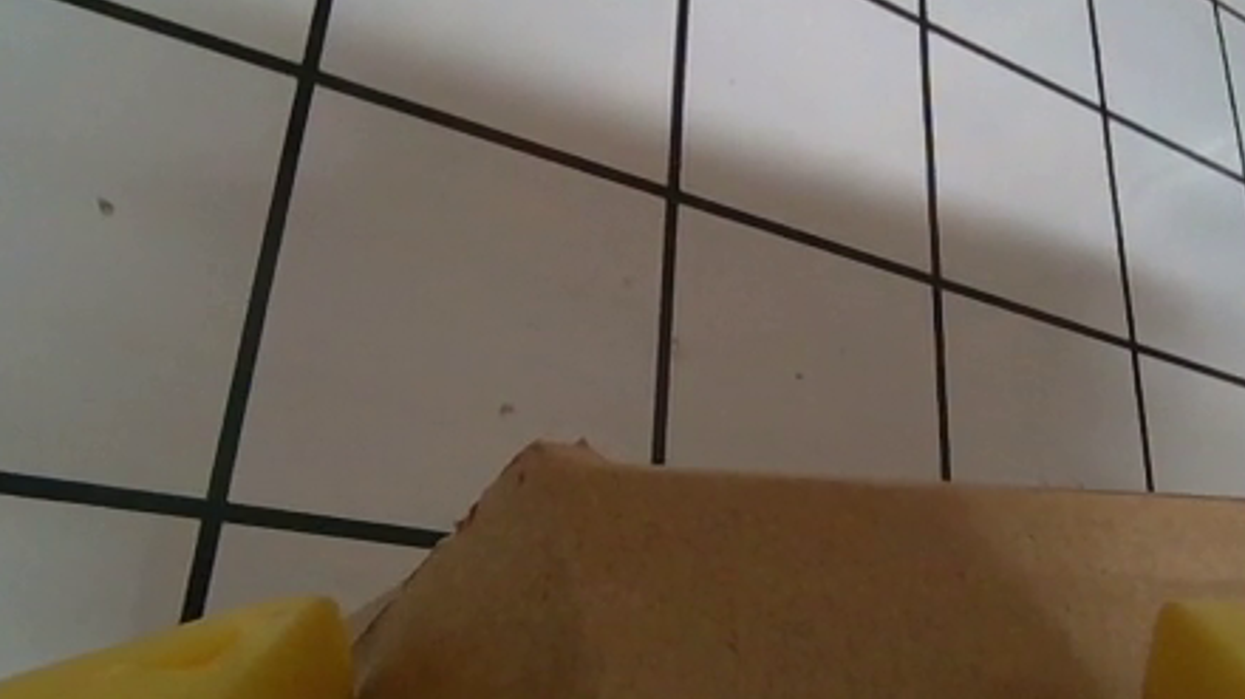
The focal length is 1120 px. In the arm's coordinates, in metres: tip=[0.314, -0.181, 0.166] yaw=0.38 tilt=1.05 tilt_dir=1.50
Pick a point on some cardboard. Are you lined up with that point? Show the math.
Cardboard: pixel (660, 691)
Spot straight below the gripper: (749, 654)
Error right in the picture ≈ -0.012 m
Error up in the picture ≈ -0.004 m
Picture right, in the arm's axes = (cos(yaw), sin(yaw)) = (cos(0.38), sin(0.38)) = (0.929, 0.371)
Picture up, in the arm's axes = (-sin(yaw), cos(yaw)) = (-0.371, 0.929)
Move = error right * picture right + error up * picture up = -0.012 * (0.929, 0.371) + (-0.004) * (-0.371, 0.929) = (-0.010, -0.008) m
Target = tip + move = (0.314, -0.181) + (-0.010, -0.008) = (0.304, -0.189) m
Distance to move = sqrt((-0.010)^2 + (-0.008)^2) = 0.013 m
Lined up (within 0.02 m)? 0.013 < 0.02, so yes
